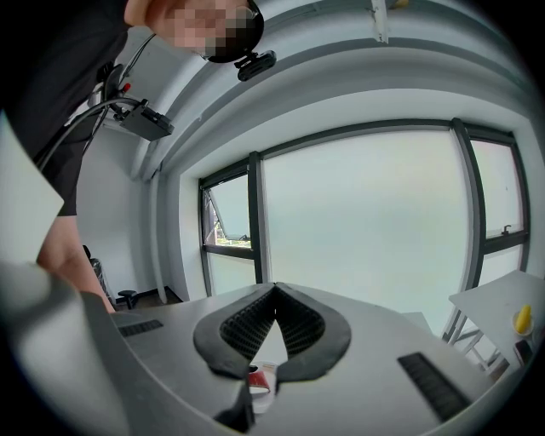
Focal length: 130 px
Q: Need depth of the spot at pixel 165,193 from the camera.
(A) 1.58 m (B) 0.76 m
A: A
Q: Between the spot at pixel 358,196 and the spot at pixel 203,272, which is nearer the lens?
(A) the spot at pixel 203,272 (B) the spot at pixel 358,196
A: B
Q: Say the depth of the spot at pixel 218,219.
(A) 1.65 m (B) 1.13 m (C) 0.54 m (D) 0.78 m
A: A
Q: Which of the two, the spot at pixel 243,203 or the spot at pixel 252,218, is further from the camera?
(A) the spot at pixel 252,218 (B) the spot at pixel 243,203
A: B
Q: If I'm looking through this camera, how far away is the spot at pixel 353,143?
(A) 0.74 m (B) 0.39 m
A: A
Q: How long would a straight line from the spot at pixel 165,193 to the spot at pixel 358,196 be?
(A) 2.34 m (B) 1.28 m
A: A
